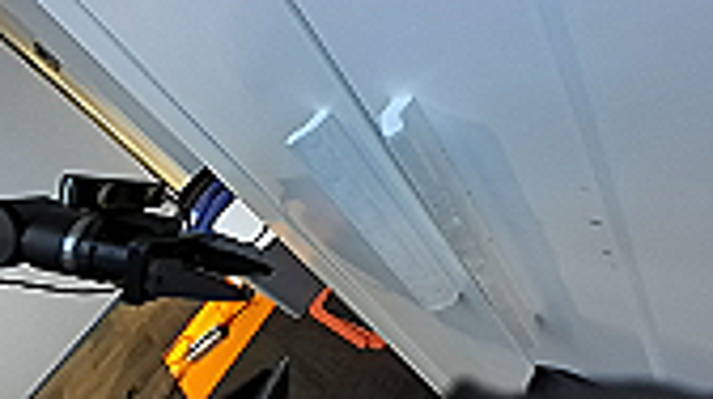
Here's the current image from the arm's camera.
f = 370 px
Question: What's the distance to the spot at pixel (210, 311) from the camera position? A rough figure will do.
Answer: 2.12 m

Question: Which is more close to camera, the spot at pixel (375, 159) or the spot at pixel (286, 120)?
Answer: the spot at pixel (375, 159)

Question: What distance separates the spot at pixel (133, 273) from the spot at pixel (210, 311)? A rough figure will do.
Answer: 2.01 m

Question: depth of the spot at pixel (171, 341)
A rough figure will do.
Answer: 2.18 m

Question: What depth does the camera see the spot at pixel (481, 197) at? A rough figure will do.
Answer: 0.21 m

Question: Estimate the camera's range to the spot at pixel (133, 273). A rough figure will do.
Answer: 0.29 m

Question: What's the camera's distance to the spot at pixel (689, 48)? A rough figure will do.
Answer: 0.10 m

